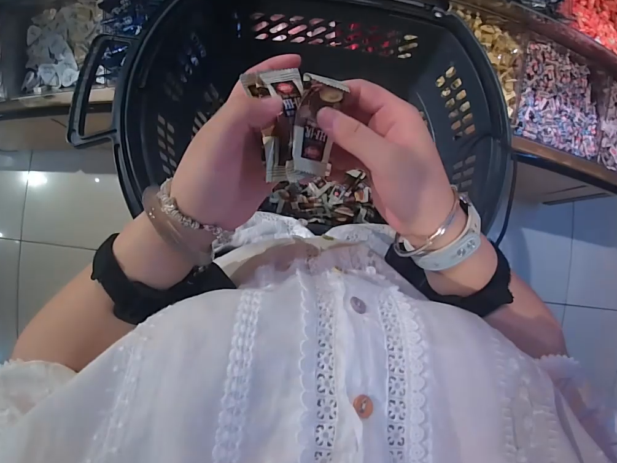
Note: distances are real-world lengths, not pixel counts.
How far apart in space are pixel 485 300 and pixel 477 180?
0.960ft

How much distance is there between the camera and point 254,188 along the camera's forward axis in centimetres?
24.9

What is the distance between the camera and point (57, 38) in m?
0.711

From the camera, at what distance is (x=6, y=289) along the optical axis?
51.20 inches

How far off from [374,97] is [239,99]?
3.51 inches

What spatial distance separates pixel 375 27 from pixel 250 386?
21.02 inches

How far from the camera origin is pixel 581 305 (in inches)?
61.40

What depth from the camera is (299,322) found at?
7.23 inches

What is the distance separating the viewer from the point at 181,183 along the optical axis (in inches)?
8.24

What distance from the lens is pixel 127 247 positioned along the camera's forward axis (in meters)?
0.226

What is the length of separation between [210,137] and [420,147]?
121mm

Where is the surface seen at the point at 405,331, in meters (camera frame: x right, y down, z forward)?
(0.053, 0.052, 0.193)

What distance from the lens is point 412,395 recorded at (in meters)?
0.165

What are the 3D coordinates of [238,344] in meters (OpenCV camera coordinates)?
(-0.031, 0.052, 0.167)

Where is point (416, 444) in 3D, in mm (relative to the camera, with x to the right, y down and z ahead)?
(54, 95, 149)

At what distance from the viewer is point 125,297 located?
228mm

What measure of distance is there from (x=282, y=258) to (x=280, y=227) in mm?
113
